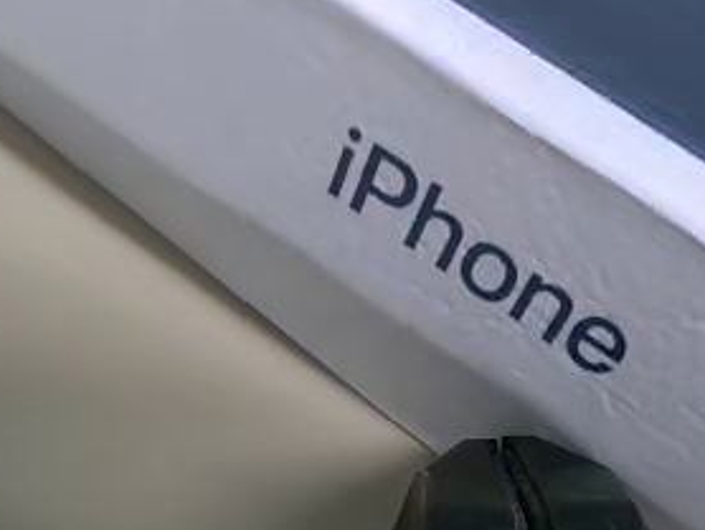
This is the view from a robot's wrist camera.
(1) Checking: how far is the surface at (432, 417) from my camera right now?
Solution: 3.9 inches
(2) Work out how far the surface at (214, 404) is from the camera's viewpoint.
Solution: 4.2 inches
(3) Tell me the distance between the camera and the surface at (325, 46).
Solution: 3.3 inches
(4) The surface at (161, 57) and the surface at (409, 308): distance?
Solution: 1.3 inches
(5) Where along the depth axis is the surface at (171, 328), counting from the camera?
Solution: 4.5 inches
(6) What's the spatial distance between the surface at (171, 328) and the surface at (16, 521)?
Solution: 1.1 inches
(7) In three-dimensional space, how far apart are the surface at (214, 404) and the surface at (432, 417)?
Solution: 1.0 inches
